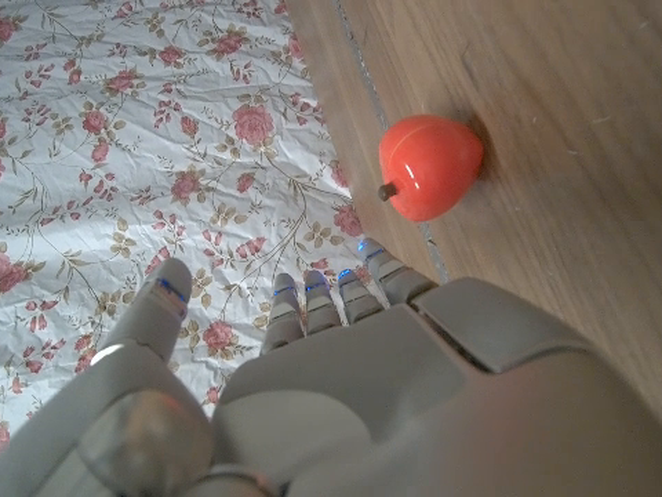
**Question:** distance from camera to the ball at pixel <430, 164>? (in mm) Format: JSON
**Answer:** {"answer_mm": 172}

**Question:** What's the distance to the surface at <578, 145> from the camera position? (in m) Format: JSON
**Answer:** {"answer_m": 0.134}

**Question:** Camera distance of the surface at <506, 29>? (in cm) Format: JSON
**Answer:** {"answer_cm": 15.1}

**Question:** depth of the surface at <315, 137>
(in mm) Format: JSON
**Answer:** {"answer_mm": 609}

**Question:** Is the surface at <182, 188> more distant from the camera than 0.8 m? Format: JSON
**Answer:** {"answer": false}

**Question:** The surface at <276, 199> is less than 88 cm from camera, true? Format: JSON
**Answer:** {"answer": true}

